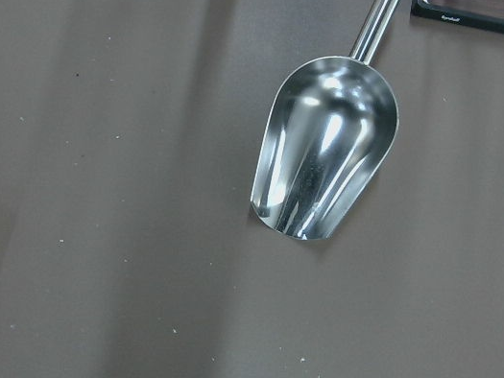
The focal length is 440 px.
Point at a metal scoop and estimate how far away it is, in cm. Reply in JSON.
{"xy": [331, 126], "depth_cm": 36.0}
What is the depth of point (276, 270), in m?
0.359
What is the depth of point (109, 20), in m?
0.402
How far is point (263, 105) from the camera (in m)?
0.387
